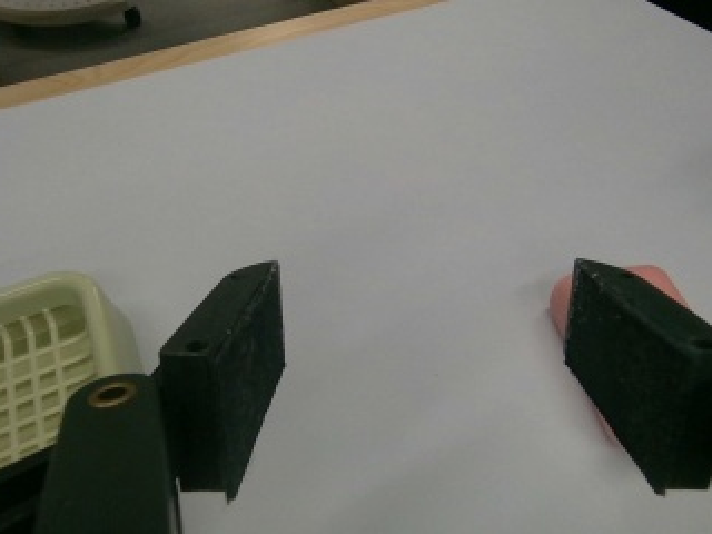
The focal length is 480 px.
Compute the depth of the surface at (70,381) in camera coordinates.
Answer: 19 cm
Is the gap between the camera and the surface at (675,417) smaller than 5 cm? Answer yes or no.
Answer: no
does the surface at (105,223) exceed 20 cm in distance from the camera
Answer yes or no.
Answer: yes
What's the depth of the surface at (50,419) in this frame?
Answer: 19 cm
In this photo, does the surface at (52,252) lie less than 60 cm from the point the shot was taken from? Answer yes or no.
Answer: yes
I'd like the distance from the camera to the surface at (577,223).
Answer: 27 cm
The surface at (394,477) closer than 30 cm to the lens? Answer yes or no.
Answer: yes
